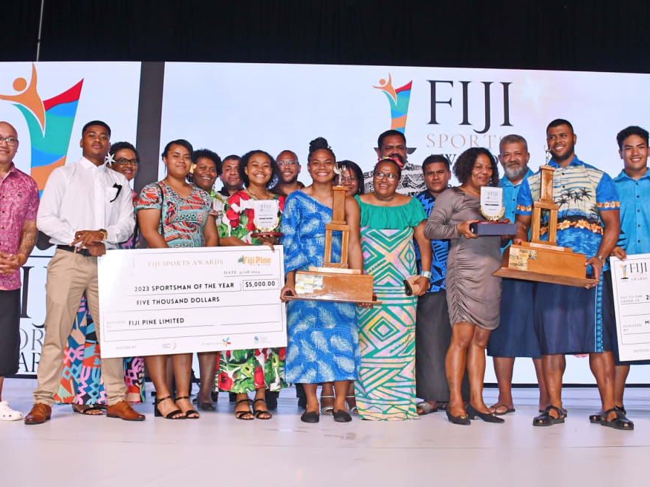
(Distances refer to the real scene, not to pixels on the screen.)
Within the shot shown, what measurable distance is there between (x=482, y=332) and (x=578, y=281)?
614 mm

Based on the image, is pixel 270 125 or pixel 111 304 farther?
pixel 270 125

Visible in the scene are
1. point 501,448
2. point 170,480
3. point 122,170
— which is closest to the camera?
point 170,480

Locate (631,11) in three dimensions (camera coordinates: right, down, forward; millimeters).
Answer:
(2988, -2261, 6164)

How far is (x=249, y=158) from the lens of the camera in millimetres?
4044

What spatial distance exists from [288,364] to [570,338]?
1.66 metres

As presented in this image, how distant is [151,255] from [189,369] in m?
0.74

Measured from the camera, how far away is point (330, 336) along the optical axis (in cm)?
373

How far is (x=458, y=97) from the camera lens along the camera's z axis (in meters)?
5.60

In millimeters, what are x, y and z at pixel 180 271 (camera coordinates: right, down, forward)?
(-844, 162, 3673)

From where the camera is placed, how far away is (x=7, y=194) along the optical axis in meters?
3.65

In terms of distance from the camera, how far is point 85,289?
3.71 m

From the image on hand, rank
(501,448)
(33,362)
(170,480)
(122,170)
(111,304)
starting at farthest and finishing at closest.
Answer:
(33,362) → (122,170) → (111,304) → (501,448) → (170,480)

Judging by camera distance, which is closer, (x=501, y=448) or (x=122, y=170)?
(x=501, y=448)

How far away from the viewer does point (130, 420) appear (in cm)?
359

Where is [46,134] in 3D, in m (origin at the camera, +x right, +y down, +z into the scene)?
(-2.44, -0.95, 5.52)

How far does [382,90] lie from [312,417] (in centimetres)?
315

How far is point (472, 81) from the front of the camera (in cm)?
562

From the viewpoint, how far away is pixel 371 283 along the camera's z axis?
140 inches

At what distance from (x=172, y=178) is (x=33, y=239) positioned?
0.91 metres

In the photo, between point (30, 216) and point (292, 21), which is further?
point (292, 21)

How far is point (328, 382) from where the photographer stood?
398 centimetres

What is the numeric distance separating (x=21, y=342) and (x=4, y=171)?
225cm
